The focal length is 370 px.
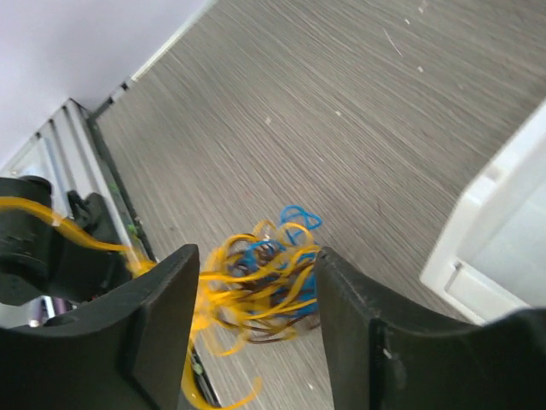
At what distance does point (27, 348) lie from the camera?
0.043m

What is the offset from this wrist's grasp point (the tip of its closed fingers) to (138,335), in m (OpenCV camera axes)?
(-0.021, 0.008, -0.071)

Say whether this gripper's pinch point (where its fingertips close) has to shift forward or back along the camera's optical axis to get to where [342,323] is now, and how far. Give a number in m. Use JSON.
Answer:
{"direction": "back", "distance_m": 0.048}

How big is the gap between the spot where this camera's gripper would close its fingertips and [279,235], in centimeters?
15.5

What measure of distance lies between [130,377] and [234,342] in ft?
0.734

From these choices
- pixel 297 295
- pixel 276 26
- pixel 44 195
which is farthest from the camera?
pixel 276 26

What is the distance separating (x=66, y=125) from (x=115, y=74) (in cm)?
10.8

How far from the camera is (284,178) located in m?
0.322

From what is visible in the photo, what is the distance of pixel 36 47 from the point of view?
0.482 metres

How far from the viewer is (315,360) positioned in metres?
0.254

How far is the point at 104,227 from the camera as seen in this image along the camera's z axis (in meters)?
0.390

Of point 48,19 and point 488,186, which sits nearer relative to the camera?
point 488,186

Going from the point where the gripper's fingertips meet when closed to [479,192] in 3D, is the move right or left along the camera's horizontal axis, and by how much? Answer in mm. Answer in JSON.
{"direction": "right", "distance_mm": 104}

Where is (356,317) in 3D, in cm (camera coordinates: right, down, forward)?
(2.0, 2.6, 8.7)

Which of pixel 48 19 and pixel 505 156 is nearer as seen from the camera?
pixel 505 156

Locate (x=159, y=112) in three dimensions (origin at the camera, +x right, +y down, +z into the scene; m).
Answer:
(-0.135, -0.110, 0.437)

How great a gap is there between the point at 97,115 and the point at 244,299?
0.404m

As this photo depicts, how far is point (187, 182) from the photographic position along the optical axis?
1.225ft

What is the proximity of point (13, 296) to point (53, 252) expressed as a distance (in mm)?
44

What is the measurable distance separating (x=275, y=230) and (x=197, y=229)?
0.268 ft

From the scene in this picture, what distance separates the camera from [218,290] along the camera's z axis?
288 mm

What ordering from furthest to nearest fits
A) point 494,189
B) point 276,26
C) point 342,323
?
point 276,26 → point 494,189 → point 342,323

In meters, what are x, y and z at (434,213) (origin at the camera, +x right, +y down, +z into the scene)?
(0.111, 0.006, 0.256)

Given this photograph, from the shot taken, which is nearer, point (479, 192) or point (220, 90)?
point (479, 192)

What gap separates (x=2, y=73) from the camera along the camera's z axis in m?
0.482

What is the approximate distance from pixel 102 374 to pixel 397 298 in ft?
0.223

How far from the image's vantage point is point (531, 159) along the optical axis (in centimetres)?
18.4
